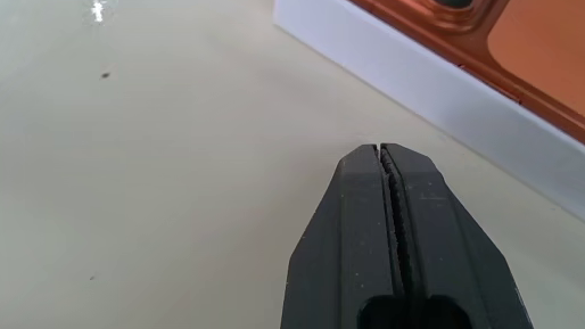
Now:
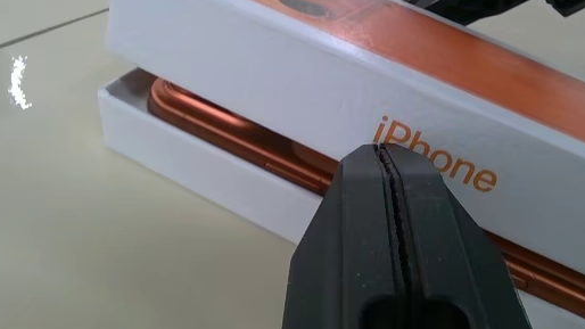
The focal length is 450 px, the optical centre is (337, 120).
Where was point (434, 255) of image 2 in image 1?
on the gripper
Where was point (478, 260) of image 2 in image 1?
on the gripper
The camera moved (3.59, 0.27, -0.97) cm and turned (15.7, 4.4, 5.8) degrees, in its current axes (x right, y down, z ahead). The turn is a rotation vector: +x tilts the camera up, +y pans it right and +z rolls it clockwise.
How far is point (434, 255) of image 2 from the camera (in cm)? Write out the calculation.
Same point in image 1: it moves with the camera, so can't triangulate
Depth by eye ≈ 6.2 cm
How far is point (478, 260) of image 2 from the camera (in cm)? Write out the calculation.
Same point in image 1: it moves with the camera, so can't triangulate
Depth by eye ≈ 6.3 cm
